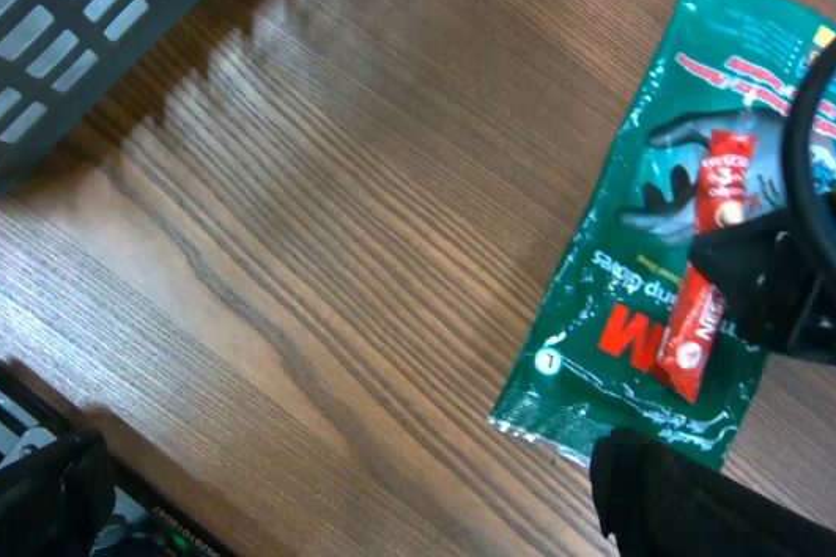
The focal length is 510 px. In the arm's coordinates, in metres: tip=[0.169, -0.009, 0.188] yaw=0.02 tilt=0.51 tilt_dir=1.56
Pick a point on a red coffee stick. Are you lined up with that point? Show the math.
Red coffee stick: pixel (699, 306)
Going straight down, the gripper lands at: (352, 351)
Gap right in the image ≈ 0.185 m
Gap up in the image ≈ 0.028 m
Image right, in the arm's axes = (cos(yaw), sin(yaw)) = (cos(0.02), sin(0.02)) = (1.000, 0.020)
Image up, in the arm's axes = (-sin(yaw), cos(yaw)) = (-0.020, 1.000)
Move = gap right · image right + gap up · image up = 0.185 · (1.000, 0.020) + 0.028 · (-0.020, 1.000) = (0.184, 0.032) m
New position = tip + move = (0.169, -0.009) + (0.184, 0.032) = (0.353, 0.023) m
Length of the move = √(0.184² + 0.032²) = 0.187 m
Lined up (within 0.02 m)? 0.187 ≥ 0.02, so no
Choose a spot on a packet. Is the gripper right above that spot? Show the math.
Packet: pixel (745, 38)
Going straight down, the gripper lands at: (352, 351)
Gap right in the image ≈ 0.227 m
Gap up in the image ≈ 0.186 m
Image right, in the arm's axes = (cos(yaw), sin(yaw)) = (cos(0.02), sin(0.02)) = (1.000, 0.020)
Image up, in the arm's axes = (-sin(yaw), cos(yaw)) = (-0.020, 1.000)
Move = gap right · image right + gap up · image up = 0.227 · (1.000, 0.020) + 0.186 · (-0.020, 1.000) = (0.223, 0.191) m
New position = tip + move = (0.169, -0.009) + (0.223, 0.191) = (0.392, 0.182) m
Length of the move = √(0.223² + 0.191²) = 0.294 m
Lined up (within 0.02 m)? 0.294 ≥ 0.02, so no
